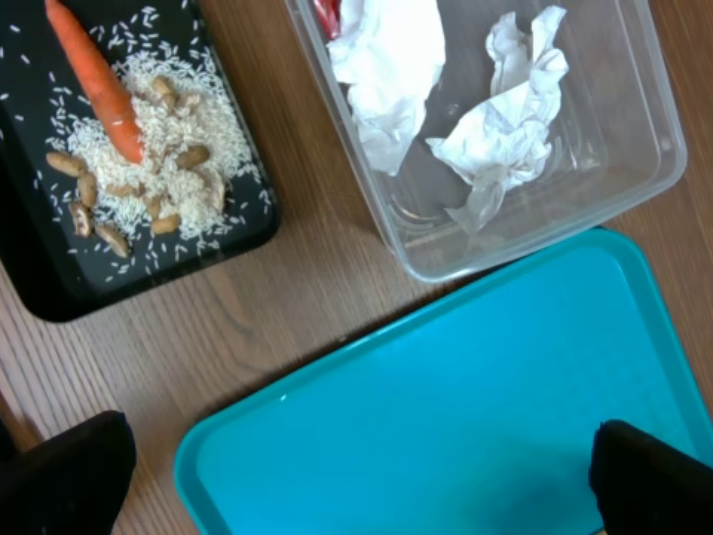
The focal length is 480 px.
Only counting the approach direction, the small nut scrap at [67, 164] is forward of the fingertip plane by 26.9 cm.
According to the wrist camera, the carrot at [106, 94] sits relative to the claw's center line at 3.6 cm up.
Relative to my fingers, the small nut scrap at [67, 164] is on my left.
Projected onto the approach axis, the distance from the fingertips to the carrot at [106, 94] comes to 26.8 cm.
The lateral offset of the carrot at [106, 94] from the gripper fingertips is 17.3 cm left.
